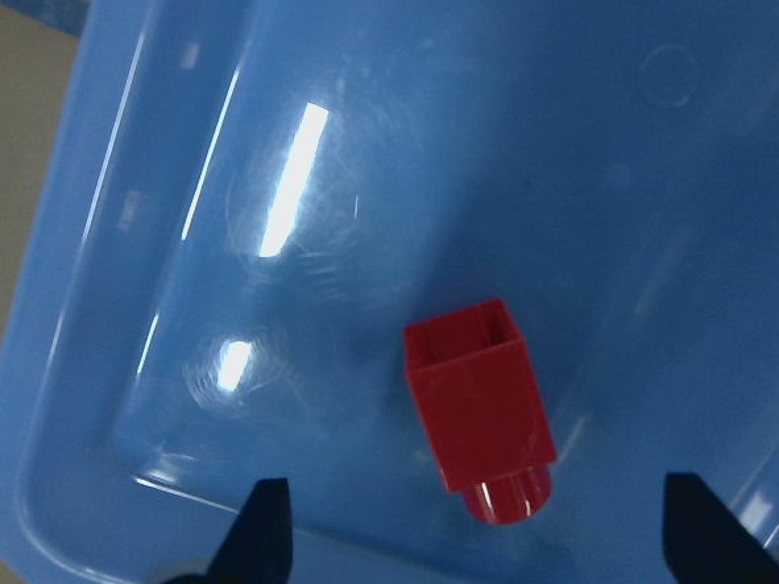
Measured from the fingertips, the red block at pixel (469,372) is 0.032 meters away.
